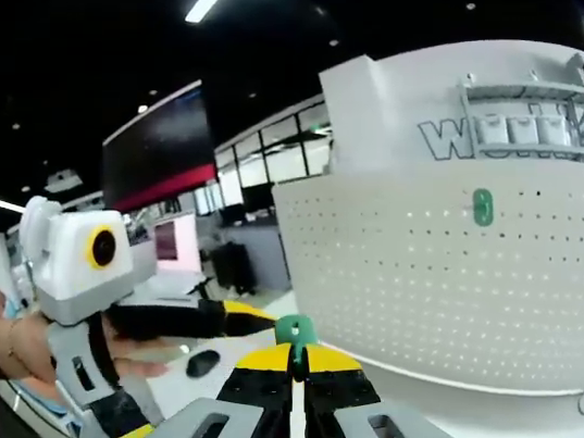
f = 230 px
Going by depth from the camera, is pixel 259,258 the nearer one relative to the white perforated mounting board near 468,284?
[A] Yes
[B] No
[B] No

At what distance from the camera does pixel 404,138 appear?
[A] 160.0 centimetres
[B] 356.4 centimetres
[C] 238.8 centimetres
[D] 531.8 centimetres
[C] 238.8 centimetres

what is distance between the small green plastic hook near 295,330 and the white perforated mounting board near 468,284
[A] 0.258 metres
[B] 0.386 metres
[A] 0.258 metres

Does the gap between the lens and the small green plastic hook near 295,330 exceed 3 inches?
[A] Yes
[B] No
[A] Yes

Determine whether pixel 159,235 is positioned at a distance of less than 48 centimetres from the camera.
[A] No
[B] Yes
[A] No

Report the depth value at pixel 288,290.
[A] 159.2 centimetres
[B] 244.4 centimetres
[B] 244.4 centimetres

